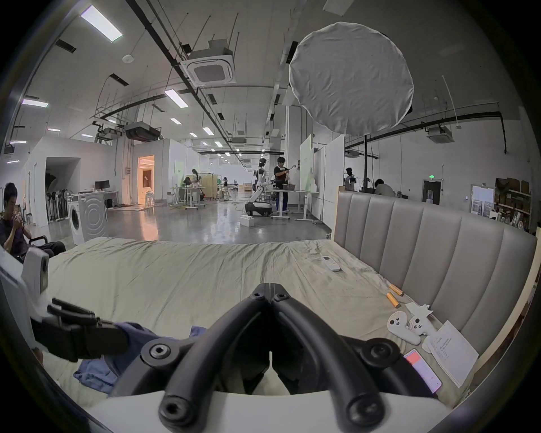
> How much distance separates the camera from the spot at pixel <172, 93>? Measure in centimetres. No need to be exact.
288 centimetres.
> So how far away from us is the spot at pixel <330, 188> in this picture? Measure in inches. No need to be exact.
118 inches.
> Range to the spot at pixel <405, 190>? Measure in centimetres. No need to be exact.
563 centimetres.
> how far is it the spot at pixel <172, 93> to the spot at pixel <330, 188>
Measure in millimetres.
4702 millimetres.
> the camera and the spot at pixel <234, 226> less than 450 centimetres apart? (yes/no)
Yes.
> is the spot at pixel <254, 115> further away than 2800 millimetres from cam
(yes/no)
Yes.
